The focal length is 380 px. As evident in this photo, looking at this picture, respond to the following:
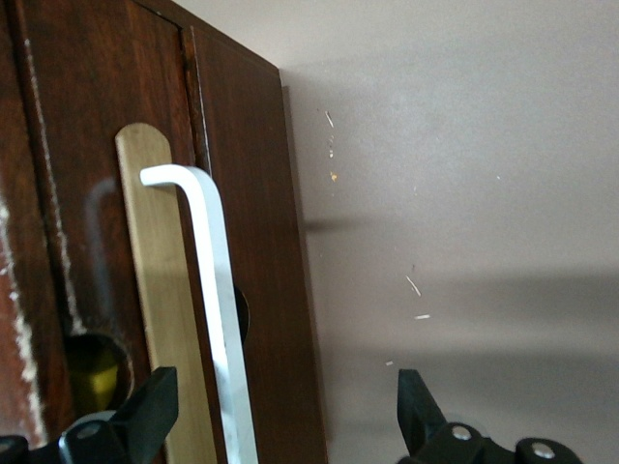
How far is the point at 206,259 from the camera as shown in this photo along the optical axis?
6.10 inches

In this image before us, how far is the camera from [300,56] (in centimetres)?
29.2

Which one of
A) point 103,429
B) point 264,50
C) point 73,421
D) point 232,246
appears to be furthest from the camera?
point 264,50

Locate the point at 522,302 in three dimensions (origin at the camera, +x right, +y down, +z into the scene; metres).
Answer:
(0.142, 0.044, 0.251)

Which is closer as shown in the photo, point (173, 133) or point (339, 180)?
point (173, 133)

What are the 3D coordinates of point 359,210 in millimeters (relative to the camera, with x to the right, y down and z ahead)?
(36, -20, 288)

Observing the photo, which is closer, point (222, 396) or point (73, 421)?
point (73, 421)

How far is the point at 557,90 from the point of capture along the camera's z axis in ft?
0.754

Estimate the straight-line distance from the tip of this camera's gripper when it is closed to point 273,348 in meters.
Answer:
0.089

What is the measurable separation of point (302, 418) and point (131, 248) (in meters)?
0.194

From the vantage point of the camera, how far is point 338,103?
0.934ft

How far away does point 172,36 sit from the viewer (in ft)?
0.626

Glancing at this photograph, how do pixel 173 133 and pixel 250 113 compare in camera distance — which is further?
pixel 250 113

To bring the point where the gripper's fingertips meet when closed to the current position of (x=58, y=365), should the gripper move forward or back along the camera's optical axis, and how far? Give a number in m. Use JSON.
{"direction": "back", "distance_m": 0.037}

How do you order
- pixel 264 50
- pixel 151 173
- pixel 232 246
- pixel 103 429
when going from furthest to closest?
pixel 264 50
pixel 232 246
pixel 151 173
pixel 103 429

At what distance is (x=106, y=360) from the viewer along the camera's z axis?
5.69 inches

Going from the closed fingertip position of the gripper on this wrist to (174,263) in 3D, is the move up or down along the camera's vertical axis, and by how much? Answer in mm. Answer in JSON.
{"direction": "up", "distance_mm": 50}

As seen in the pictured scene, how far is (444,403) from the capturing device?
0.915 feet

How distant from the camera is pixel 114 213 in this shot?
0.150 metres

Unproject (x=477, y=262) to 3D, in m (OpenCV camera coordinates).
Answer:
(0.114, 0.018, 0.259)

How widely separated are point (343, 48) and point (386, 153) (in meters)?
0.085

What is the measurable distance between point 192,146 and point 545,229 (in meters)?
0.223

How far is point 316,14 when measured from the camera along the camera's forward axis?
0.284m

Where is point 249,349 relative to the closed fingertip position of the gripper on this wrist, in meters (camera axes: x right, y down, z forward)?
(-0.027, 0.005, 0.058)

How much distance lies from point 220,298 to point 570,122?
0.760ft

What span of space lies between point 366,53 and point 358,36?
14 millimetres

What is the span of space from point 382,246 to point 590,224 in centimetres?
13.2
